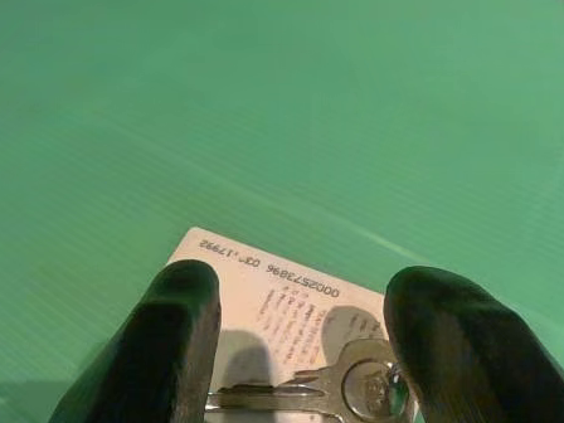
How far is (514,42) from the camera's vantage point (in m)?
0.215

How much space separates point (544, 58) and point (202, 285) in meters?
0.182

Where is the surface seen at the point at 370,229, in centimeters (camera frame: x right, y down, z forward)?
(2.9, 0.6, 16.6)

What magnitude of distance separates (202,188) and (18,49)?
0.127 m

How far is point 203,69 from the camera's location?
21.8cm

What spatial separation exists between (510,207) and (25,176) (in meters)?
0.173

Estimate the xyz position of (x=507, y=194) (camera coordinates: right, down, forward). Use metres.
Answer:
(0.075, -0.005, 0.173)

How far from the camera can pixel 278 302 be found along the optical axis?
149mm

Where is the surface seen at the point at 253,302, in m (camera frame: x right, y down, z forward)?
(-0.008, 0.027, 0.149)

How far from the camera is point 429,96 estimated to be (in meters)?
0.200

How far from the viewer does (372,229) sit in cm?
16.6

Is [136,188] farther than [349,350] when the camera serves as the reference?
Yes

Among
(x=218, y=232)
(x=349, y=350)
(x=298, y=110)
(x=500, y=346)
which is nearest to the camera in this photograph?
(x=500, y=346)

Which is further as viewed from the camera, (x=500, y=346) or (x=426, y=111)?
(x=426, y=111)

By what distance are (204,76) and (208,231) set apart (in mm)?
77

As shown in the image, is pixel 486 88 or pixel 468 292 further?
pixel 486 88

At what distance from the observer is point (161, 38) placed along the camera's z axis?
0.232m

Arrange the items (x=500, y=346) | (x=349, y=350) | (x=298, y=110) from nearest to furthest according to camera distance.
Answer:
(x=500, y=346), (x=349, y=350), (x=298, y=110)

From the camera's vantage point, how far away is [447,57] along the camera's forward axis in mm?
212

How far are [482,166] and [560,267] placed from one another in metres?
0.043

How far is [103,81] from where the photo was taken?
0.218 meters

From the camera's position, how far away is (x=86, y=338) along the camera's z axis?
0.493 ft

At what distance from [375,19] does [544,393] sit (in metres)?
0.197
